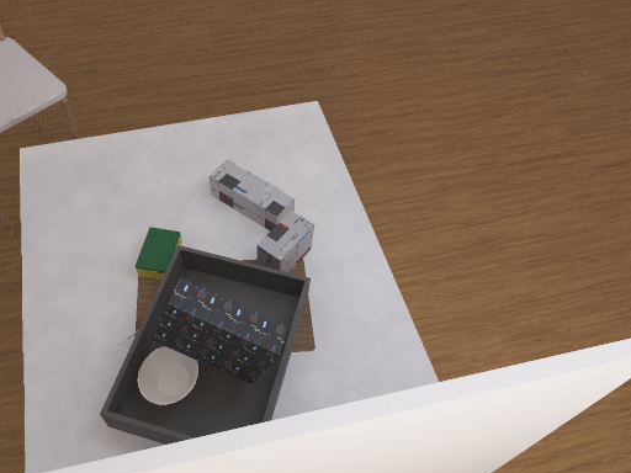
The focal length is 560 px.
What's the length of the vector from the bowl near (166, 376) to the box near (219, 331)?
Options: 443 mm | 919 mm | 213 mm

213 mm

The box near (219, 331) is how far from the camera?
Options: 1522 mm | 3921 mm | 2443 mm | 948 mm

948 mm

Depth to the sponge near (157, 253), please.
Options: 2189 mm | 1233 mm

1233 mm

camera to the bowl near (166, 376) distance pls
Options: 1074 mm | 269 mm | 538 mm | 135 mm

1074 mm

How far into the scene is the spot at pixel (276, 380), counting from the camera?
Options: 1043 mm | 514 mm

1043 mm

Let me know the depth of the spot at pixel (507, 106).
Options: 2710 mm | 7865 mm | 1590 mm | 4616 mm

2710 mm

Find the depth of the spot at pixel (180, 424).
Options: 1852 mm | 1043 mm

1043 mm

